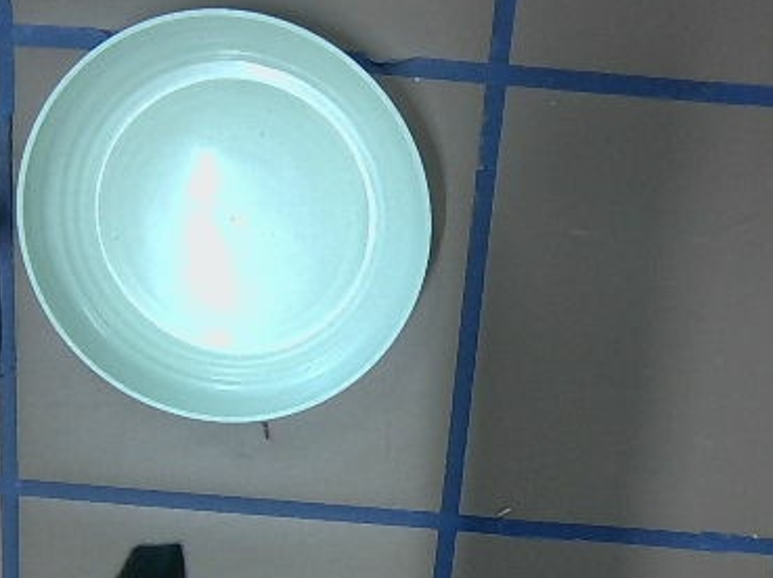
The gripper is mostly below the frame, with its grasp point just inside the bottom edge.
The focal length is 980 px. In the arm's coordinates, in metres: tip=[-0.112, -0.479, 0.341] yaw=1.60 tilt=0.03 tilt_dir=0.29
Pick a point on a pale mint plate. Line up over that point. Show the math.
Pale mint plate: at (221, 206)
Going straight down, the gripper lands at: (440, 241)
Gap right in the image ~ -0.107 m
Gap up in the image ~ 0.021 m
Image right, in the arm's axes = (cos(yaw), sin(yaw)) = (cos(1.60), sin(1.60)) = (-0.029, 1.000)
Image up, in the arm's axes = (-sin(yaw), cos(yaw)) = (-1.000, -0.029)
Move = gap right * image right + gap up * image up = -0.107 * (-0.029, 1.000) + 0.021 * (-1.000, -0.029) = (-0.018, -0.108) m
New position = tip + move = (-0.112, -0.479) + (-0.018, -0.108) = (-0.130, -0.587) m
Length of the move = sqrt((-0.018)**2 + (-0.108)**2) = 0.109 m
Lined up already (within 0.02 m)? 0.109 >= 0.02, so no
